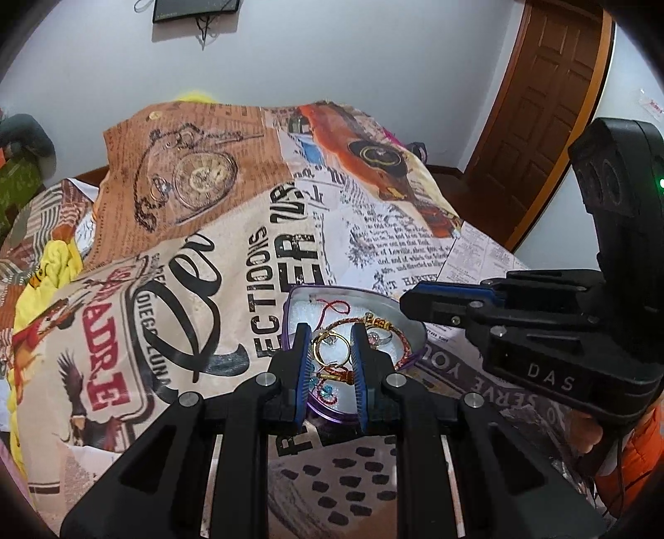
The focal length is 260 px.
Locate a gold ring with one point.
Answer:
[331,348]

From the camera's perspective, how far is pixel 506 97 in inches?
50.17

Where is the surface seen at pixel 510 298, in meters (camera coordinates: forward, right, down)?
(0.122, 0.104, 0.018)

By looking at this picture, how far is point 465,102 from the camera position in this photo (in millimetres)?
1454

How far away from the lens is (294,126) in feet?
2.003

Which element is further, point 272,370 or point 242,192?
point 242,192

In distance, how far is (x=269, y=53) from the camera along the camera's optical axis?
0.881 meters

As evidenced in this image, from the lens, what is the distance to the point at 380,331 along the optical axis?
0.558 feet

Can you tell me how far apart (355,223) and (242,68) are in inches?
46.82

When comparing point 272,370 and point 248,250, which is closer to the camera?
point 272,370

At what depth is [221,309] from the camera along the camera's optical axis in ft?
0.632

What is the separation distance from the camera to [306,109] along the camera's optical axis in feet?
2.104

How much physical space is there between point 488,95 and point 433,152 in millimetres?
736

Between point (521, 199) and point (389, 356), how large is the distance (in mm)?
1997

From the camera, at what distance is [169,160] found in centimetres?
37.2

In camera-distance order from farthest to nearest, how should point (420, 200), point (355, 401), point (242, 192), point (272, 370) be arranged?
point (420, 200) > point (242, 192) > point (355, 401) > point (272, 370)

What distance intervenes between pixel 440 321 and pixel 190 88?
1.366 m

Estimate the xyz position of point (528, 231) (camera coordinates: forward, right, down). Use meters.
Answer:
(0.976, 0.960, -0.178)
